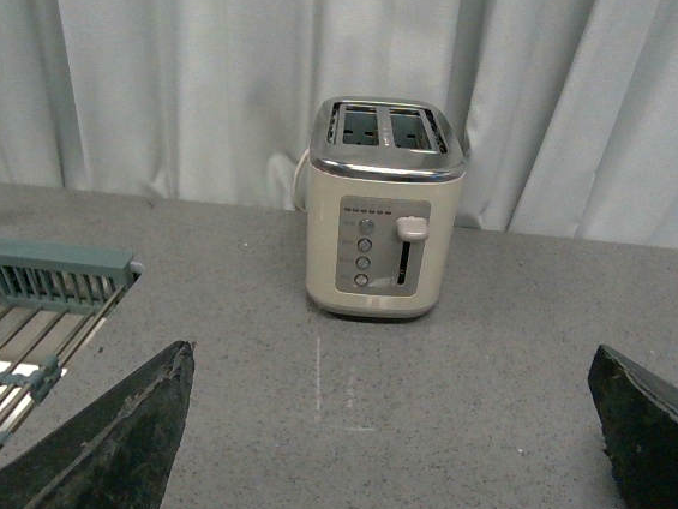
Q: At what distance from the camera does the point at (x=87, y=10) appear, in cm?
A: Approximately 62.7 cm.
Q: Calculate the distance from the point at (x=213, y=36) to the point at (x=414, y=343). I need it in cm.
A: About 47.9 cm apart.
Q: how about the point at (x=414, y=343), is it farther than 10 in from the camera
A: Yes
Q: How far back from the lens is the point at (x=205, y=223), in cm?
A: I'd say 71.2 cm.
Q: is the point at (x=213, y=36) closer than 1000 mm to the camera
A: Yes
